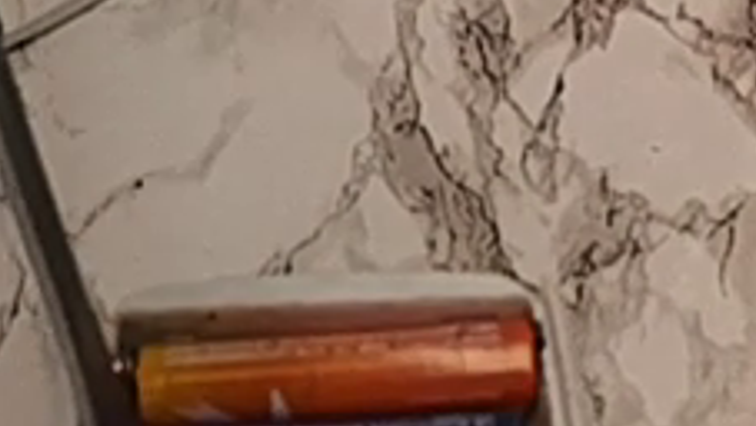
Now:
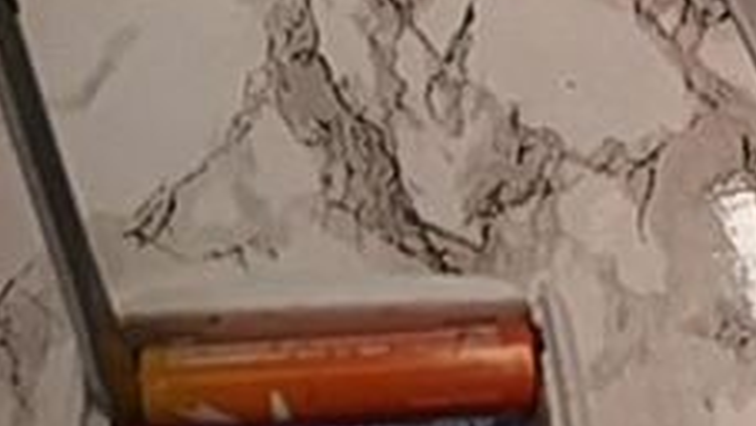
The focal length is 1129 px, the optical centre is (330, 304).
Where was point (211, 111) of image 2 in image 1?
[321, 181]
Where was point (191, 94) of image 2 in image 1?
[302, 165]
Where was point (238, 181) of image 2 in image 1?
[349, 247]
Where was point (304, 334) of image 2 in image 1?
moved
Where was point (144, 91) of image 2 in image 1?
[258, 162]
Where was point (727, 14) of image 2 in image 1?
out of view
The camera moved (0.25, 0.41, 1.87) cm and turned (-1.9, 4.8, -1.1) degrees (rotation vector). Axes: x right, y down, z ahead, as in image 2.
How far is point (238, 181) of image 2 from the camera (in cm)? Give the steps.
Match in image 1: (349, 247)
Lens distortion: small
Corrected for the turn = (349, 247) rotated by (1.9, -4.8, 1.1) degrees = (256, 209)
Disparity in y = 209 − 181 = 28 px
Pixels from centre = 209 − 304 = -95 px
Depth = (focal length × move down − pixels from centre × move ahead) / disparity = (1129 × 0.41 − (-95) × 1.87) / 28 = (462.89 − (-177.65)) / 28 = 640.54 / 28 = 22.9 cm
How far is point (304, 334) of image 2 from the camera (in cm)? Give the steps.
Match in image 1: it moved, so can't triangulate
Estimated depth ≈ 12.3 cm
